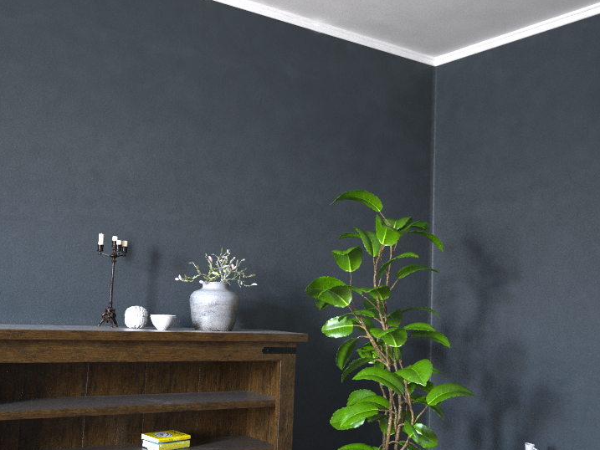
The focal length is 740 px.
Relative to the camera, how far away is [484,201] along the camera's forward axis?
15.0ft

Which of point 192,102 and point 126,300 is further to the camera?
point 192,102

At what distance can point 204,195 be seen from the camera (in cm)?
393

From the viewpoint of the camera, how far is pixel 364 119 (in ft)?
15.2

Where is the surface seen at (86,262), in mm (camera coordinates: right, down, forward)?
(-1023, 178, 3535)

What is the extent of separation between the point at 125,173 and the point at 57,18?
2.65ft

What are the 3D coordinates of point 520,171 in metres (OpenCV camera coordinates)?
(1.29, -0.31, 4.38)

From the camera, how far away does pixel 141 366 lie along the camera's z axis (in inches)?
142

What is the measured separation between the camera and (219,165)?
4.00 metres

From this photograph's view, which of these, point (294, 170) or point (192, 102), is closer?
point (192, 102)

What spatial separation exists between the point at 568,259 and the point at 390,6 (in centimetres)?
171

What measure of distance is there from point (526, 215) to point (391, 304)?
982 mm

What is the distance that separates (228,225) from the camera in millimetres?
4004

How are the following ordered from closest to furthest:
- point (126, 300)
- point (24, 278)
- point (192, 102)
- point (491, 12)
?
point (24, 278) < point (126, 300) < point (192, 102) < point (491, 12)

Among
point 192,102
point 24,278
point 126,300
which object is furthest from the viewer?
point 192,102

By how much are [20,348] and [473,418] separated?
2.74m

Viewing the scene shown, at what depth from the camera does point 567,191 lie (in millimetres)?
4109

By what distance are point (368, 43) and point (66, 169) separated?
2.13 m

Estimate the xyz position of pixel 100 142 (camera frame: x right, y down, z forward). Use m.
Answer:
(-0.98, -0.40, 3.61)

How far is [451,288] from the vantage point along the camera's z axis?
4.73m

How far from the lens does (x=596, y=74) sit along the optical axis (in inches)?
159

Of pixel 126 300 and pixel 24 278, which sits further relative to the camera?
pixel 126 300

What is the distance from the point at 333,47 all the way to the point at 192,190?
1339 mm
